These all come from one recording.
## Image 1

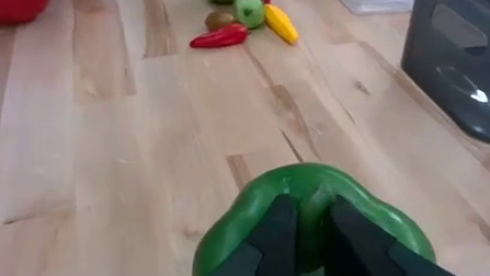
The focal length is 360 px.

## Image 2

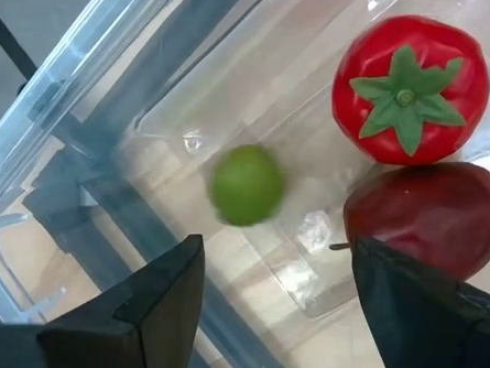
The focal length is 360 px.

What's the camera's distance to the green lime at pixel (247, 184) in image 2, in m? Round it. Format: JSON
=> {"answer_m": 0.21}
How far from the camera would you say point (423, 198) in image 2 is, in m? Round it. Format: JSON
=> {"answer_m": 0.16}
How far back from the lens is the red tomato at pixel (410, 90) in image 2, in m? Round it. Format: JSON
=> {"answer_m": 0.15}
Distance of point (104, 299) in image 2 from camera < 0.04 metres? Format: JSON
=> {"answer": false}
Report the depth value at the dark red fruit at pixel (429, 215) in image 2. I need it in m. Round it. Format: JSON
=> {"answer_m": 0.16}
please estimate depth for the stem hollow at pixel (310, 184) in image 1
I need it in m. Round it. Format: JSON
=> {"answer_m": 0.12}
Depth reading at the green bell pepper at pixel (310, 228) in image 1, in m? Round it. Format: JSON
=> {"answer_m": 0.10}
